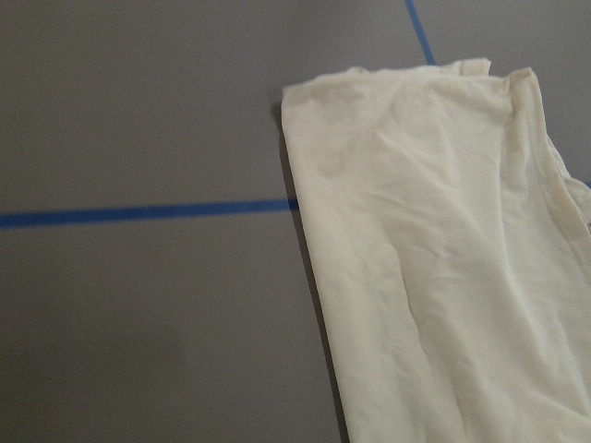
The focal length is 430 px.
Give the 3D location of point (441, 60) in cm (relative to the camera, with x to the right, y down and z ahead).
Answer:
(14.6, -16.3, 42.8)

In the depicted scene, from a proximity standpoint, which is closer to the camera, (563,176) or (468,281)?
(468,281)

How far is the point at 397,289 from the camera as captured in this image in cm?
31.5

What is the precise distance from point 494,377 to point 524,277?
0.298 ft

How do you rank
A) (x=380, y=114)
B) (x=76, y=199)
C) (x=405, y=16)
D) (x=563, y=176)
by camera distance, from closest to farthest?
1. (x=76, y=199)
2. (x=380, y=114)
3. (x=563, y=176)
4. (x=405, y=16)

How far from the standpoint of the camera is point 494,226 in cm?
35.7

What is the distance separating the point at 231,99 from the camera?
0.337 metres

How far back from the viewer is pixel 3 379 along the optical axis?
22.9 cm

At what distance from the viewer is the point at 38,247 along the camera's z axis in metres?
0.258

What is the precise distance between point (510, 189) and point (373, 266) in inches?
6.37

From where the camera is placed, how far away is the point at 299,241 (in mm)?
309

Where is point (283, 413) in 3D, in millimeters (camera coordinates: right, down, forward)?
(-7, 117, 264)

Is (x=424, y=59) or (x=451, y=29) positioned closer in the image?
(x=424, y=59)

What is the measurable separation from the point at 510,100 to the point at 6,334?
1.488 feet

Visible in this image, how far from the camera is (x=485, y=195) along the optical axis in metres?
0.368

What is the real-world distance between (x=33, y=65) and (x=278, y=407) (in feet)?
0.938

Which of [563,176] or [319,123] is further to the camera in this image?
[563,176]

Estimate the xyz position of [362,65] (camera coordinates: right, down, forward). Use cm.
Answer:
(6.1, -14.4, 39.1)

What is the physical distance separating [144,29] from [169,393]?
27.0 centimetres

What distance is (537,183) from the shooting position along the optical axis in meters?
0.395

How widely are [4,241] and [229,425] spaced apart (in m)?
0.172

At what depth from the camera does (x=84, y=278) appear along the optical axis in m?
0.259

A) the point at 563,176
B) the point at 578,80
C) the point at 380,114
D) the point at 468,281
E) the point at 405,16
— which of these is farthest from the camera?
the point at 578,80
